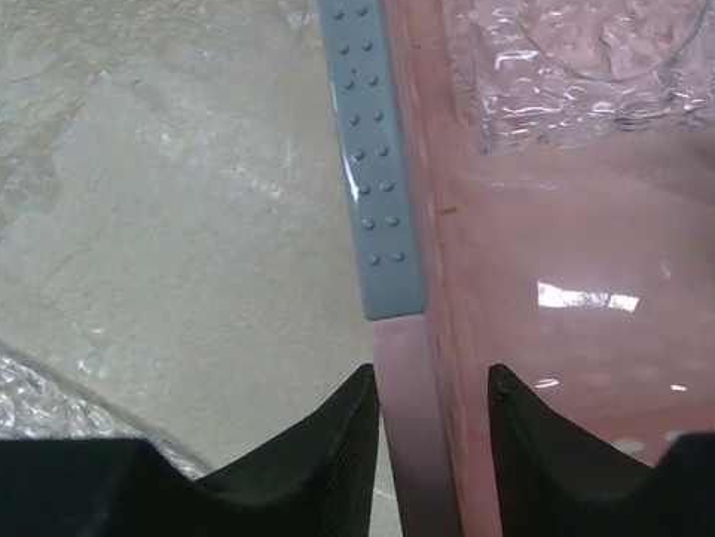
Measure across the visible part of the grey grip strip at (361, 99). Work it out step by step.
True size: about 1.1 cm
Endpoints: (333, 104), (394, 95)
Size in the image = sqrt((394 - 333)^2 + (104 - 95)^2) = 62 px
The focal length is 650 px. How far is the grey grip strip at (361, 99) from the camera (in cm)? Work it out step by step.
Distance from the camera = focal length * true size / size in the image = 650 * 1.1 / 62 = 11.5 cm
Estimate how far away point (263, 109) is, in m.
0.199
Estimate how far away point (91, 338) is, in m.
0.200
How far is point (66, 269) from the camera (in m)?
0.199
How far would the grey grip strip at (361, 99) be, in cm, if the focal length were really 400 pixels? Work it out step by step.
Distance from the camera = focal length * true size / size in the image = 400 * 1.1 / 62 = 7.1 cm
